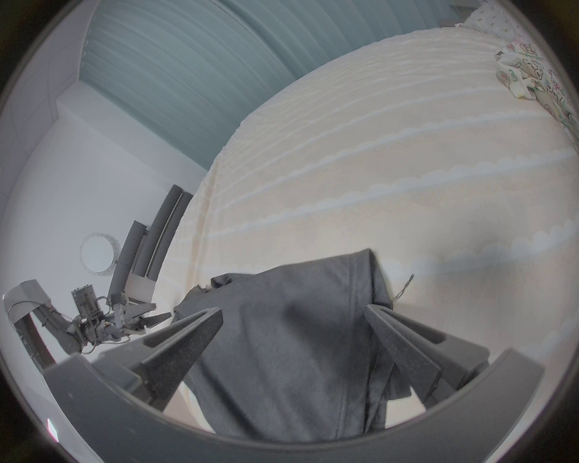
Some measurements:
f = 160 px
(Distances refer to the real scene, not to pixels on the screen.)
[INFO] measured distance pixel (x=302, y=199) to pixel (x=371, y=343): 17.2 centimetres.
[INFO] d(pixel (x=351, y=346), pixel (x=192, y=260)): 36.1 centimetres.
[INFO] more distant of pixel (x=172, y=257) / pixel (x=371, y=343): Pixel (x=172, y=257).
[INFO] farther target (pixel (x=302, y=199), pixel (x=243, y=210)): Pixel (x=243, y=210).
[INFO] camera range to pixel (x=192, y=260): 32.7 centimetres.
